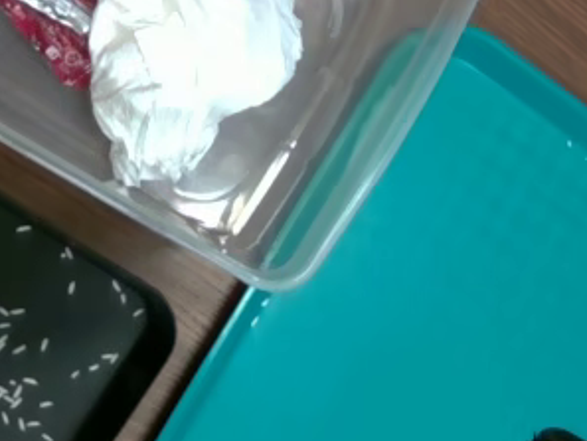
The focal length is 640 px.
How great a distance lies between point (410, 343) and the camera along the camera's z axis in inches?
15.18

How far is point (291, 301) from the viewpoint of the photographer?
363 millimetres

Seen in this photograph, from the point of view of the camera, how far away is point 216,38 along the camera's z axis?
0.296m

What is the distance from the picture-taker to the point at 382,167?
10.35 inches

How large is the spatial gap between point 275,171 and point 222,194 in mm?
32

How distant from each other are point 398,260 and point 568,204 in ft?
0.380

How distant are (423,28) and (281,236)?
0.127 metres

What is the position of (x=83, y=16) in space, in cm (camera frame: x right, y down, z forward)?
(-9.6, -9.4, 28.7)

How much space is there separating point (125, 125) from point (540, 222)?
25.9cm

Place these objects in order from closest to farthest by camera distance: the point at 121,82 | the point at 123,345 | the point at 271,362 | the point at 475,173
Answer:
the point at 121,82 < the point at 123,345 < the point at 271,362 < the point at 475,173

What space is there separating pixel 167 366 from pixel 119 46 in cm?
16.9

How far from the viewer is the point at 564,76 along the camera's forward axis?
16.11 inches

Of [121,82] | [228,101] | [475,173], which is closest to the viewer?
[121,82]

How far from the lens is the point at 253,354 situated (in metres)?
0.358

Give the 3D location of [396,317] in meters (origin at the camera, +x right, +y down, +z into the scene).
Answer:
(0.059, 0.056, 0.382)

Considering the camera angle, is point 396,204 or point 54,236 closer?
point 54,236

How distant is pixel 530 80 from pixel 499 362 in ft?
0.553

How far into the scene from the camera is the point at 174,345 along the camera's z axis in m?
0.345

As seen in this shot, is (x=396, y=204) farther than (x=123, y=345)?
Yes

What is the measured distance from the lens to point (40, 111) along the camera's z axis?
1.027ft

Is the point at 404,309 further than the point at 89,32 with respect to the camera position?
Yes

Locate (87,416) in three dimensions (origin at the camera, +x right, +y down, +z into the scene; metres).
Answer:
(-0.110, 0.104, 0.330)

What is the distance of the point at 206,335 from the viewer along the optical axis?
0.350m
